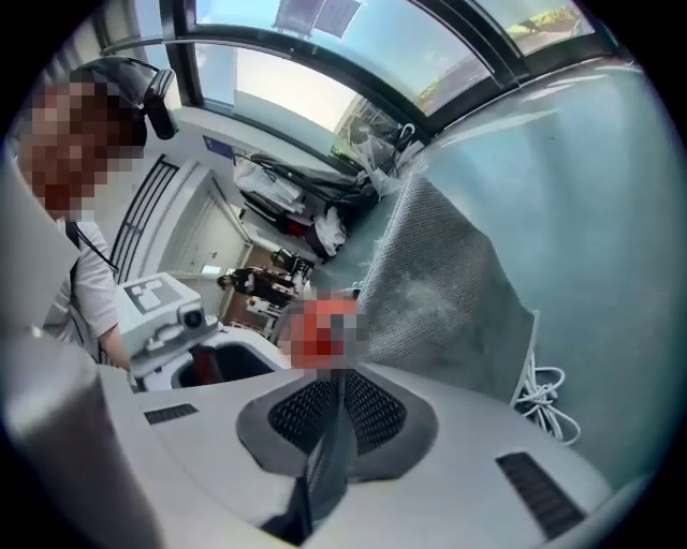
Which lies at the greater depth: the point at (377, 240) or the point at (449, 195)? The point at (377, 240)
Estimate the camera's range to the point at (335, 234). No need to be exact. 1660 mm
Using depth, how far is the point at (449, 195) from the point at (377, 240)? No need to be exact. 564 mm
